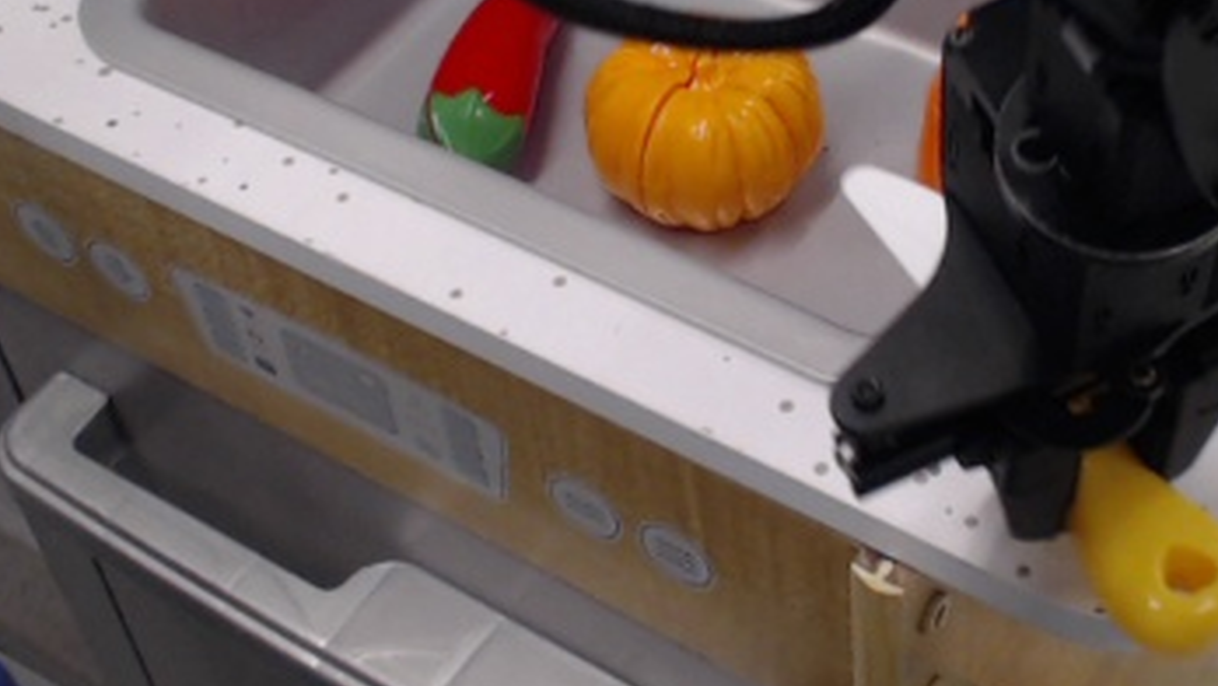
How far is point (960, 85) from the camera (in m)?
0.346
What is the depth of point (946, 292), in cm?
36.5
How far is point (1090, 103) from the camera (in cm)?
30.4
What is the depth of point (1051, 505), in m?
0.392
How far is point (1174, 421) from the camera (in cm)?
39.6
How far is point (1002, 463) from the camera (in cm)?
37.1
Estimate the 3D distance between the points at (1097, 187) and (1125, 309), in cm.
3.9
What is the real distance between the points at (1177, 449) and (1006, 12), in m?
0.104
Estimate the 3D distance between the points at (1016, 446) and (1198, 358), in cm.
3.8
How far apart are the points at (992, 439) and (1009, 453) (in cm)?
0.6
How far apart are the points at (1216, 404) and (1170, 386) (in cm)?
0.9
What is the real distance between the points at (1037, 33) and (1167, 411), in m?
0.112
